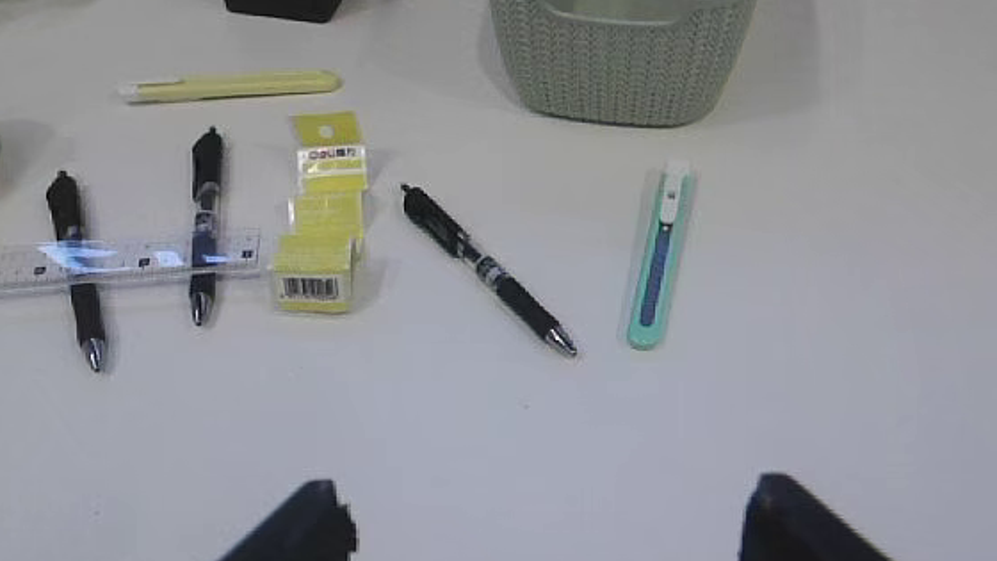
tool-frame planar end effector move to the basket seen at (622, 22)	right by 2 inches, up by 1 inch
finger-to-ruler seen at (36, 268) gap	16 inches
end effector to the basket seen at (622, 22) axial	15 inches
